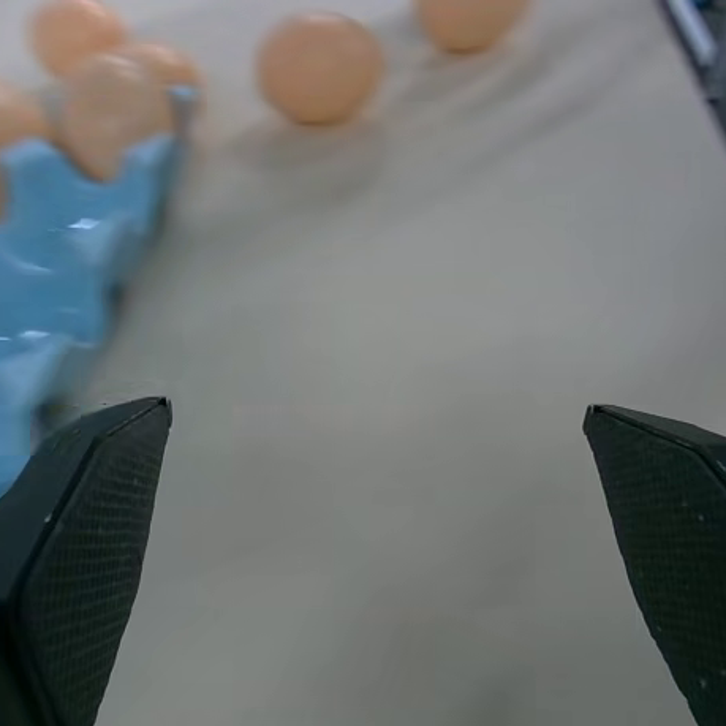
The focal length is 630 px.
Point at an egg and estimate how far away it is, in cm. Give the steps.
Pixel: (117, 106)
Endpoints: (63, 147), (152, 78)
Apparent size = √((152 - 63)² + (147 - 78)²) = 113 px
Physical size ≈ 4.0 cm
Distance = focal length × physical size / apparent size = 630 × 4.0 / 113 = 22.3 cm
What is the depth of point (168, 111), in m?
0.222
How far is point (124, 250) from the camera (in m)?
0.201
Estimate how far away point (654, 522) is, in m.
0.082
